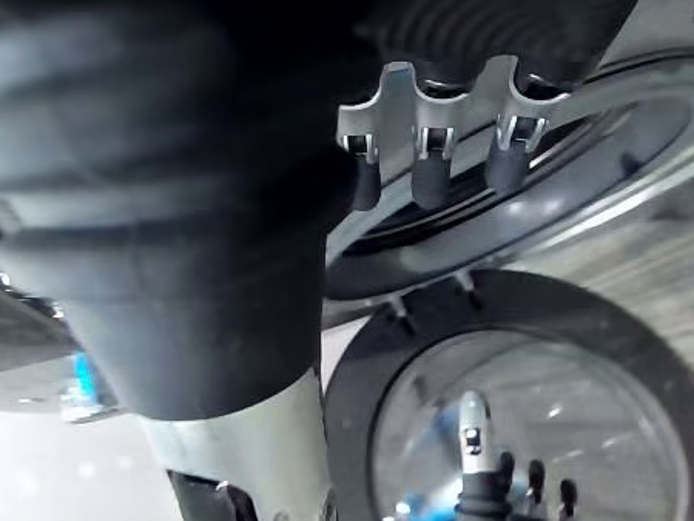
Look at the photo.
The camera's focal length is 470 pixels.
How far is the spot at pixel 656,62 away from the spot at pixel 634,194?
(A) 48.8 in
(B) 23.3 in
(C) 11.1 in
C
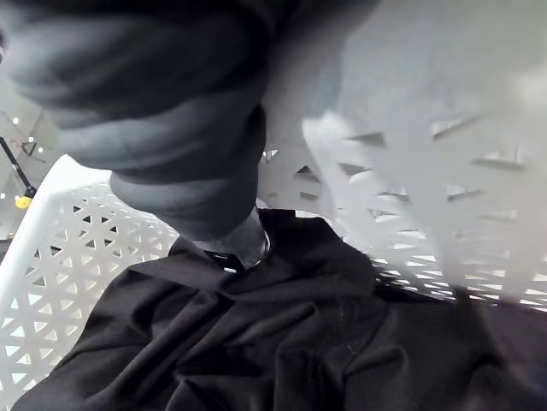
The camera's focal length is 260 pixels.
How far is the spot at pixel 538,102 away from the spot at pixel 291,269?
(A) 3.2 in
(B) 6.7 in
A
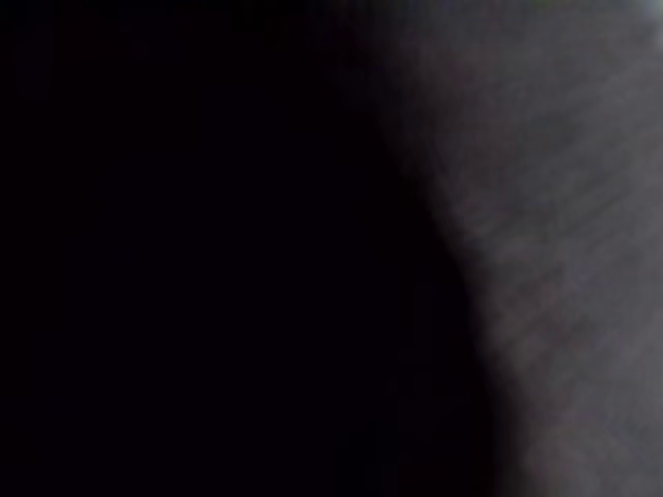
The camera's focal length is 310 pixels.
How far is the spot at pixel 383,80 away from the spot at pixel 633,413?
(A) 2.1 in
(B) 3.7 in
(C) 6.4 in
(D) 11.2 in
B
